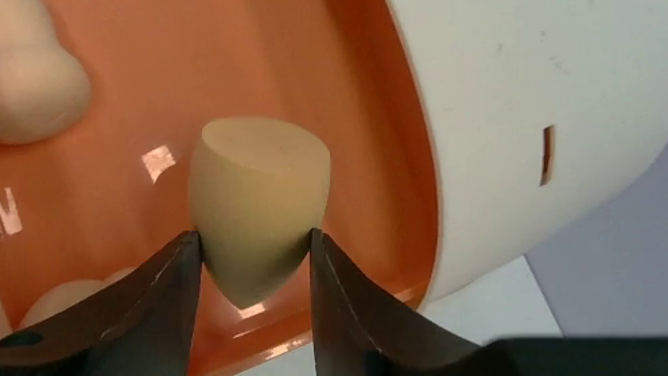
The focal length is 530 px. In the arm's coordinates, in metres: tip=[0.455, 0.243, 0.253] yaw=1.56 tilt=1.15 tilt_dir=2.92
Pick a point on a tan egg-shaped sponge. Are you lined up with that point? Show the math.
Tan egg-shaped sponge: pixel (256, 206)
Where the gripper would land if it went straight down: (254, 243)
Offset right in the picture ≈ -0.007 m
Offset up in the picture ≈ 0.007 m
Picture right, in the arm's axes = (cos(yaw), sin(yaw)) = (cos(1.56), sin(1.56)) = (0.011, 1.000)
Picture up, in the arm's axes = (-sin(yaw), cos(yaw)) = (-1.000, 0.011)
Move = offset right × picture right + offset up × picture up = -0.007 × (0.011, 1.000) + 0.007 × (-1.000, 0.011) = (-0.007, -0.007) m
New position = tip + move = (0.455, 0.243) + (-0.007, -0.007) = (0.448, 0.236) m
Length of the move = √((-0.007)² + (-0.007)²) = 0.010 m
Lined up (within 0.02 m)? 0.010 < 0.02, so yes
